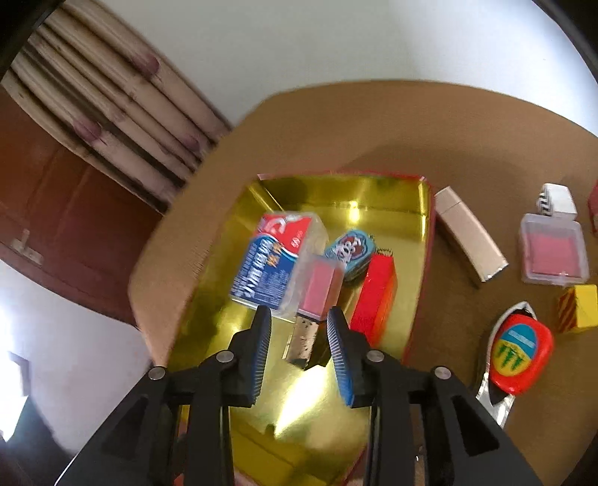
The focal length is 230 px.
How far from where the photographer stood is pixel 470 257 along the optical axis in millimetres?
130

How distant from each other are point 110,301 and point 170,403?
1176mm

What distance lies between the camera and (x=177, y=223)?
1.441 feet

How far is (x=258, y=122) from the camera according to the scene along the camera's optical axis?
469 millimetres

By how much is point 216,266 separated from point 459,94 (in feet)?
1.371

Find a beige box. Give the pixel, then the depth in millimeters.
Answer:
(469, 239), 135 millimeters

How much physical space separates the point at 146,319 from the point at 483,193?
53.0 centimetres

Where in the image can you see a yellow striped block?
(578, 308)

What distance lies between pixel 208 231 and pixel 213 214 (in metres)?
0.037

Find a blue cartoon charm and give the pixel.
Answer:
(350, 249)

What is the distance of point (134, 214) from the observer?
748 mm

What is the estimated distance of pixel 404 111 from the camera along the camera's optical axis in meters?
0.258

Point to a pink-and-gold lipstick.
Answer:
(314, 307)

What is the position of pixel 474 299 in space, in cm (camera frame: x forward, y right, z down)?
(12.7, 12.8, 3.3)

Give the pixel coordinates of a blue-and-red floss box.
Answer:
(277, 262)

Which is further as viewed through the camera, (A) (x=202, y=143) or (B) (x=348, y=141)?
(A) (x=202, y=143)

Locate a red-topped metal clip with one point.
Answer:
[520, 355]

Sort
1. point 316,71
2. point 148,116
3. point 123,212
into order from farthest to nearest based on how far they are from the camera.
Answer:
point 123,212
point 148,116
point 316,71

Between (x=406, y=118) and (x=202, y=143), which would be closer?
(x=406, y=118)

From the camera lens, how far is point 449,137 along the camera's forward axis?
7.98 inches

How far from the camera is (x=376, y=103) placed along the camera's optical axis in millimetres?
298

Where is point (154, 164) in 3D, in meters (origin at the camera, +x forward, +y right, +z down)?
(0.696, -0.534, -0.333)

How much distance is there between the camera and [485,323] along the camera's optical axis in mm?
117
